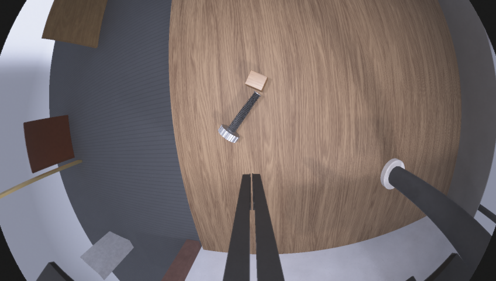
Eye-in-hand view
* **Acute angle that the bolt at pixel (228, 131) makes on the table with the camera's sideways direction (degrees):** 54
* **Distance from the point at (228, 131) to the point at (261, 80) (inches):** 4.8
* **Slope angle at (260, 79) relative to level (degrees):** 0
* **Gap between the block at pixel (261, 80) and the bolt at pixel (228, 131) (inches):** 0.2
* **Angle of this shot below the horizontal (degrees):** 77
